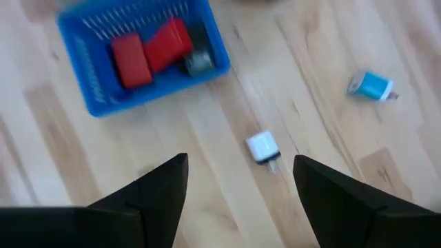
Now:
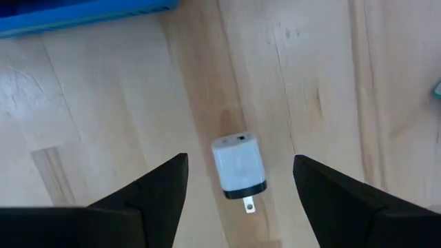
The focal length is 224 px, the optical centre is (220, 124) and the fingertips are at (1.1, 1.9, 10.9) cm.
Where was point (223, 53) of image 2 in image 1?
[241, 95]
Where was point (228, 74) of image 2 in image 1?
[246, 104]
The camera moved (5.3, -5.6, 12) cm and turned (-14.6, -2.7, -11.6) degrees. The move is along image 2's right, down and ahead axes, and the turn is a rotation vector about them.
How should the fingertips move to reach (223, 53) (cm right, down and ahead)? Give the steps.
Match in image 1: (241, 95)
Lens distortion: small
Corrected for the turn = (241, 95) rotated by (14.6, 2.7, 11.6) degrees = (265, 40)
Parallax in x = 265 - 223 = 42 px
Pixels from centre = 265 - 220 = 45 px
Depth = (focal length · move right - pixels from centre · move ahead) / parallax = (224 · 5.3 - 45 · 12) / 42 = (1187.2 - 540) / 42 = 647.2 / 42 = 15.4 cm
Right of the camera = (x - centre x) · depth / focal length = (223 - 220) · 15.4 / 224 = 0.2 cm
Down from the camera = (y - centre y) · depth / focal length = (53 - 124) · 15.4 / 224 = -4.9 cm
From the fingertips = (right, down, depth) - fingertips = (0.2, -4.9, 15.4) - (1.1, 1.9, 10.9) = (-0.9, -6.8, 4.5) cm
Between the fingers? no
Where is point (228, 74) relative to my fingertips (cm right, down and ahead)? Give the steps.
Match in image 1: (246, 104)
Lens distortion: small
Corrected for the turn = (246, 104) rotated by (14.6, 2.7, 11.6) degrees = (268, 51)
Parallax in x = 268 - 228 = 40 px
Pixels from centre = 268 - 220 = 48 px
Depth = (focal length · move right - pixels from centre · move ahead) / parallax = (224 · 5.3 - 48 · 12) / 40 = (1187.2 - 576) / 40 = 611.2 / 40 = 15.3 cm
Right of the camera = (x - centre x) · depth / focal length = (228 - 220) · 15.3 / 224 = 0.5 cm
Down from the camera = (y - centre y) · depth / focal length = (74 - 124) · 15.3 / 224 = -3.4 cm
From the fingertips = (right, down, depth) - fingertips = (0.5, -3.4, 15.3) - (1.1, 1.9, 10.9) = (-0.6, -5.3, 4.4) cm
Between the fingers? no
